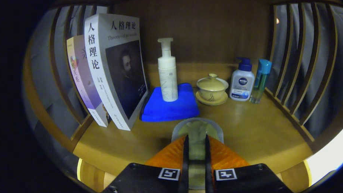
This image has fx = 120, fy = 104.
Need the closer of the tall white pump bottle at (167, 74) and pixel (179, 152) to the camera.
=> pixel (179, 152)
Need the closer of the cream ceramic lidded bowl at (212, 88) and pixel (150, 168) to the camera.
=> pixel (150, 168)
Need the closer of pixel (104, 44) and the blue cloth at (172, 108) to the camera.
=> pixel (104, 44)
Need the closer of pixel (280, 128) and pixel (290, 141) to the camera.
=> pixel (290, 141)
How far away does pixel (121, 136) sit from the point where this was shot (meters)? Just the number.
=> 0.238
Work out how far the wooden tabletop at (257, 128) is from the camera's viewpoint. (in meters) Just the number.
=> 0.207
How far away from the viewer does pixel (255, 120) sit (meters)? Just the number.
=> 0.231
